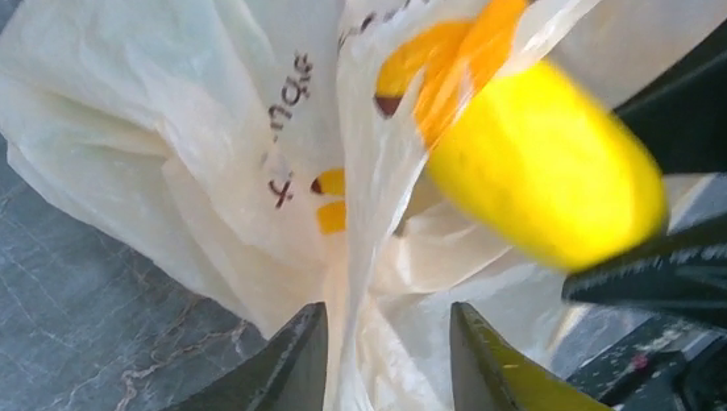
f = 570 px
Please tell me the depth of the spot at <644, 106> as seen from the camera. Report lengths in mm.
200
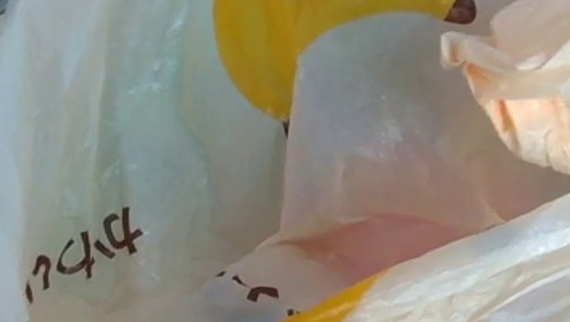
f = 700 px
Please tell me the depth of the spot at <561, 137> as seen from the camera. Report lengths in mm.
114
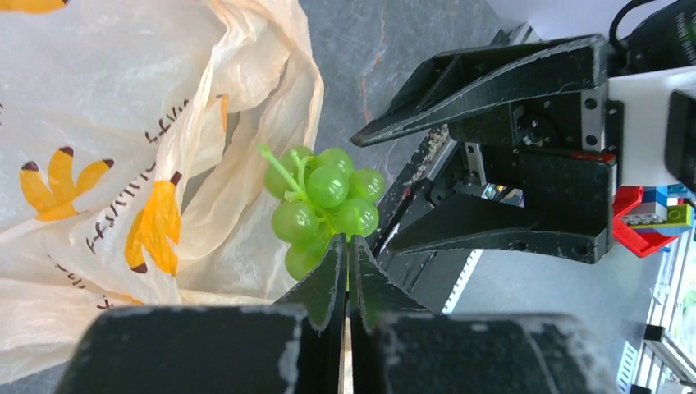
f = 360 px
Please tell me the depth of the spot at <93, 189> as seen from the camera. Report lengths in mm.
227
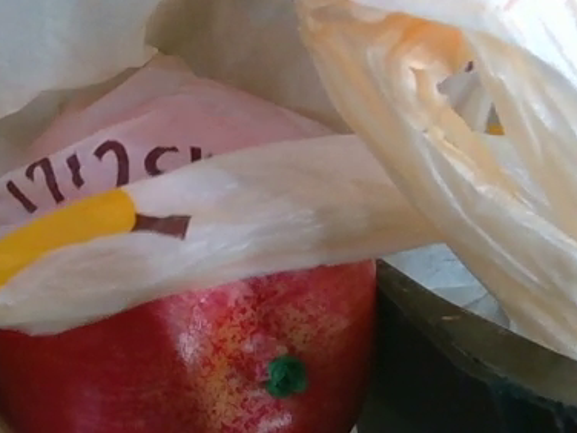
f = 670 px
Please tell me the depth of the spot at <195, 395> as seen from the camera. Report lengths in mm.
98
